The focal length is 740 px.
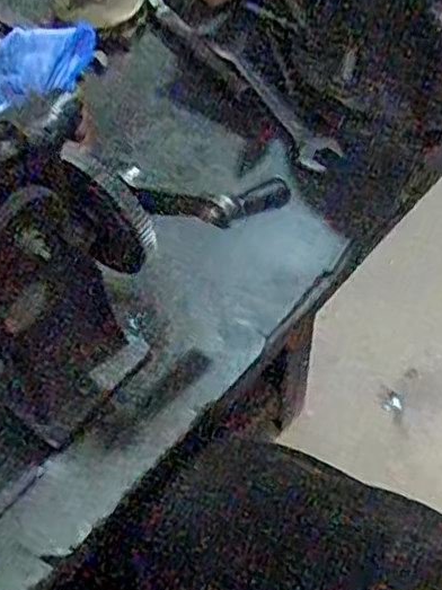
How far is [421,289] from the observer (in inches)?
47.58

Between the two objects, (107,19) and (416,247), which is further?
(416,247)

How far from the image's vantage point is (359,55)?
55.3 centimetres

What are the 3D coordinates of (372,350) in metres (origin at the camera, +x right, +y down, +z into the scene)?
(0.232, 0.085, 1.128)

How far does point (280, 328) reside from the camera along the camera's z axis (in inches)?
18.64

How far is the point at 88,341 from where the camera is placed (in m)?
0.442

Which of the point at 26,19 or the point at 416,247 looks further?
the point at 416,247

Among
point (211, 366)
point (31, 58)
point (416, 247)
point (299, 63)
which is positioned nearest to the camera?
point (211, 366)

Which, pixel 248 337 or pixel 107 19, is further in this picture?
pixel 107 19

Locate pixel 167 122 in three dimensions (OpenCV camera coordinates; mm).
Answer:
(-42, -137, 586)

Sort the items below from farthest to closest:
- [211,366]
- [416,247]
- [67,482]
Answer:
[416,247] > [211,366] > [67,482]

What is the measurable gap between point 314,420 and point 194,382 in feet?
2.158

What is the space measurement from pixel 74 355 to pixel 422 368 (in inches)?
31.29

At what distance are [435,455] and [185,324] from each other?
737mm

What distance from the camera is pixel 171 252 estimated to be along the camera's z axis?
1.529ft

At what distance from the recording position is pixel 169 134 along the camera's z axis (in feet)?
1.901

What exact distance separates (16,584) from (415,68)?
0.430m

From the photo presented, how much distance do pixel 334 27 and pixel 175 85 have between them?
137 millimetres

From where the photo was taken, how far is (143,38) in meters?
0.626

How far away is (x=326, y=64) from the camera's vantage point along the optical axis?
57.3 centimetres

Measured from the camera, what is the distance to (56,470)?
40.7 cm

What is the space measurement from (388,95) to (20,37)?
0.277 meters

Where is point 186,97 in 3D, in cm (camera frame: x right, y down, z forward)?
(-2.8, -15.9, 59.6)
